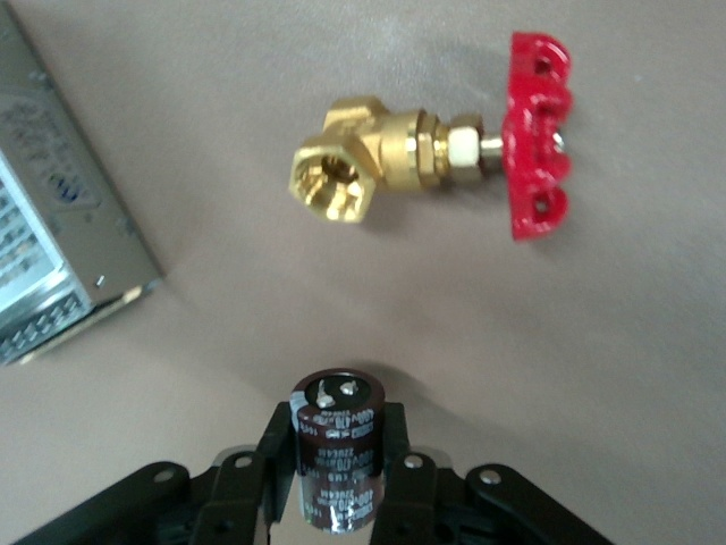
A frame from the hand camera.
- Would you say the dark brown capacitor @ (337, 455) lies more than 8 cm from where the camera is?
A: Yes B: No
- A
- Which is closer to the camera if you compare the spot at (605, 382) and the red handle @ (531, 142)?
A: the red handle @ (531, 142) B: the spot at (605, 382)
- A
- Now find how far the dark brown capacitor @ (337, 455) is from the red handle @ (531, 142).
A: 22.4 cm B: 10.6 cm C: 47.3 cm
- B
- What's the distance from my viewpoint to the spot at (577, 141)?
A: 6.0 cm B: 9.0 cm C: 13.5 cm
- C
